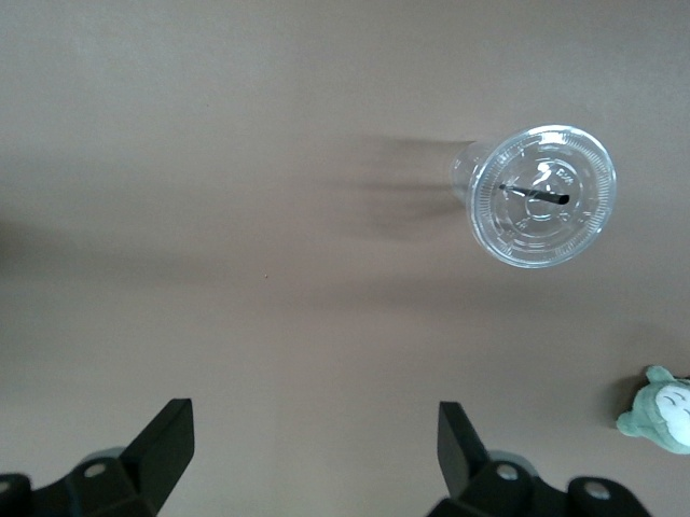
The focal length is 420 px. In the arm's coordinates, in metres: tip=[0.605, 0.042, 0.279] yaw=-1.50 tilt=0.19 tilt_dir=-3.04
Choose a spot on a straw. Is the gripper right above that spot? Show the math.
Straw: pixel (539, 194)
Spot straight below the gripper: (332, 237)
Error right in the picture ≈ 0.142 m
Error up in the picture ≈ 0.064 m
Picture right, in the arm's axes = (cos(yaw), sin(yaw)) = (cos(-1.50), sin(-1.50)) = (0.071, -0.997)
Picture up, in the arm's axes = (-sin(yaw), cos(yaw)) = (0.997, 0.071)
Move = error right * picture right + error up * picture up = 0.142 * (0.071, -0.997) + 0.064 * (0.997, 0.071) = (0.074, -0.137) m
Goal = tip + move = (0.605, 0.042) + (0.074, -0.137) = (0.679, -0.095) m
Distance to move = sqrt(0.074^2 + (-0.137)^2) = 0.156 m
Lined up (within 0.02 m)? 0.156 >= 0.02, so no
